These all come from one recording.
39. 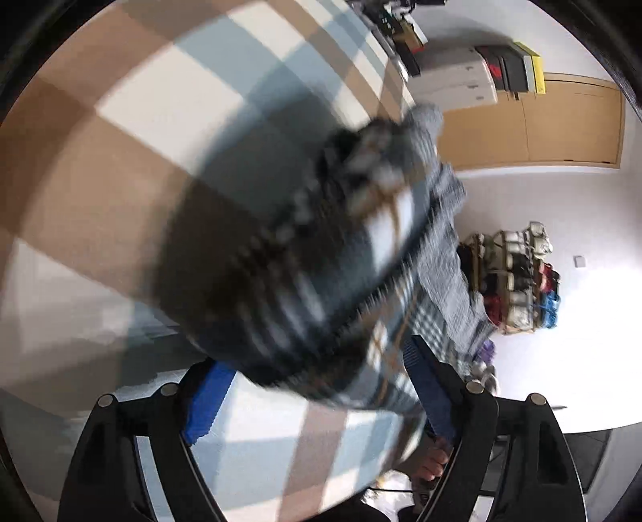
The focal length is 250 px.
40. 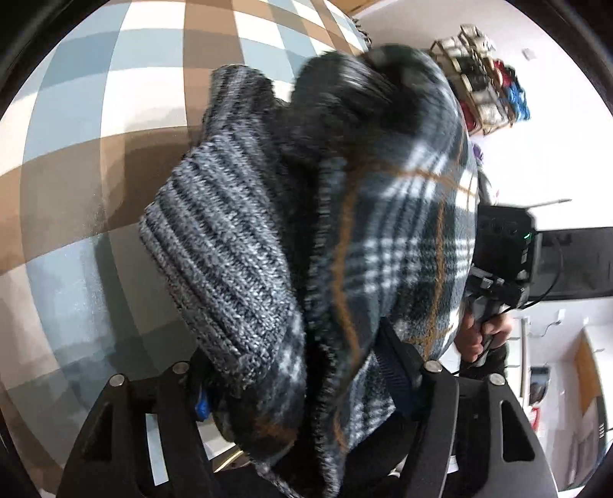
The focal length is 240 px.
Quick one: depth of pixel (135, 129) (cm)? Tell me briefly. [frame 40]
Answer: The depth at pixel (135, 129) is 11.6 cm.
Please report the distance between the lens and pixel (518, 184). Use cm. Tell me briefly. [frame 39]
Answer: The range from the camera to pixel (518, 184) is 152.2 cm.
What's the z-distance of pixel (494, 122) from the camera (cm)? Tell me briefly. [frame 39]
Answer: From the lens, pixel (494, 122) is about 132.0 cm away.
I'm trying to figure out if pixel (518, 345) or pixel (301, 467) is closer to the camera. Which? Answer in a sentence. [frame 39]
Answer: Measured from the camera, the closer of pixel (518, 345) and pixel (301, 467) is pixel (301, 467).
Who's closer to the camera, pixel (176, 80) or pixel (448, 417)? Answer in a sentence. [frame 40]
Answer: Comparing pixel (176, 80) with pixel (448, 417), the nearer to the camera is pixel (448, 417).
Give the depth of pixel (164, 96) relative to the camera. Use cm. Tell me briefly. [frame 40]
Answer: In camera coordinates, pixel (164, 96) has a depth of 12.8 cm.
